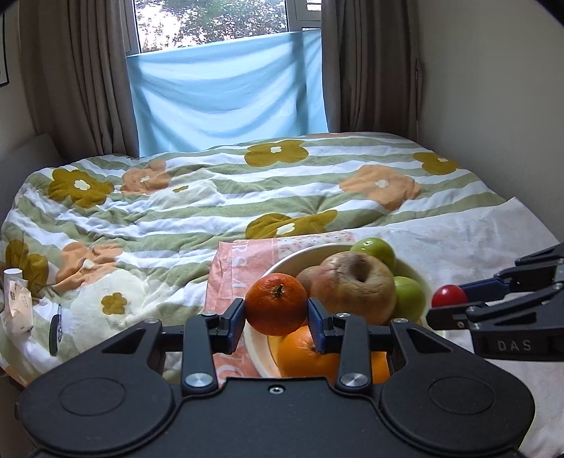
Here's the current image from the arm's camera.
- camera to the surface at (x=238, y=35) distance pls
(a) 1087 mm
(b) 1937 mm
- (a) 1087 mm
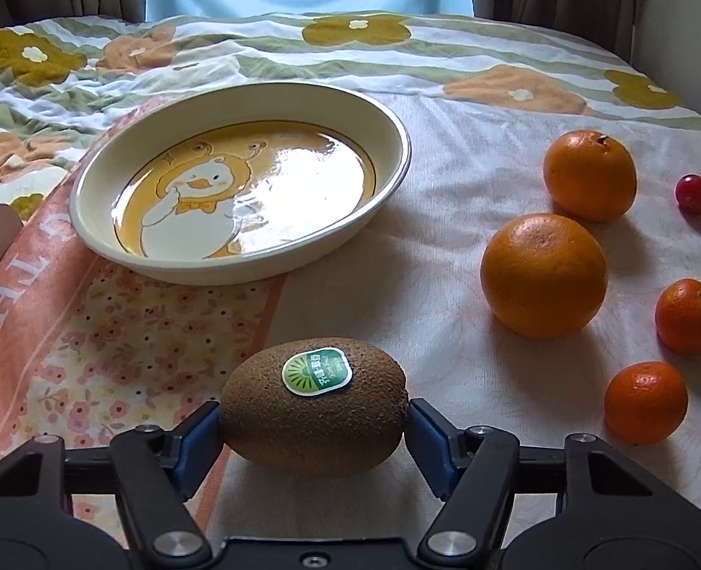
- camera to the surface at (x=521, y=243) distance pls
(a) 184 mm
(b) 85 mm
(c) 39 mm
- (a) 184 mm
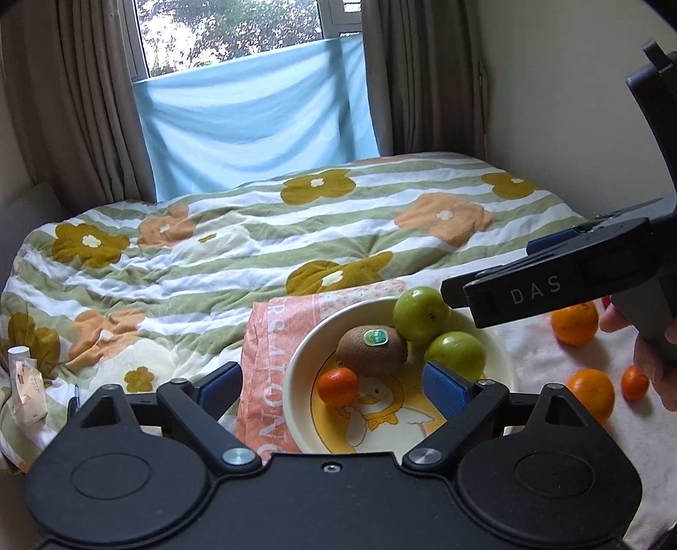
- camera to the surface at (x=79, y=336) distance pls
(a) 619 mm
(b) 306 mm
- (a) 619 mm
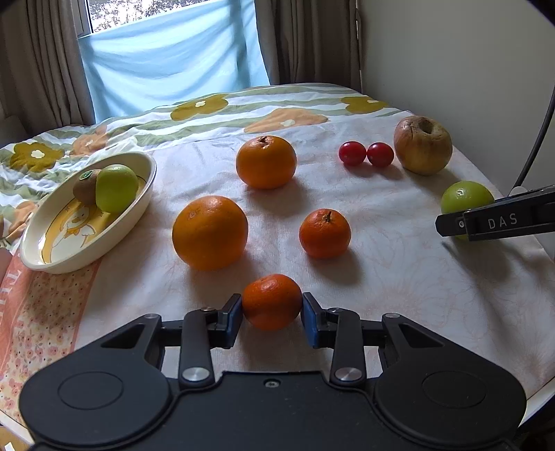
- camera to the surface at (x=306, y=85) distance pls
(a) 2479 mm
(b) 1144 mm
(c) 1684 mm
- (b) 1144 mm
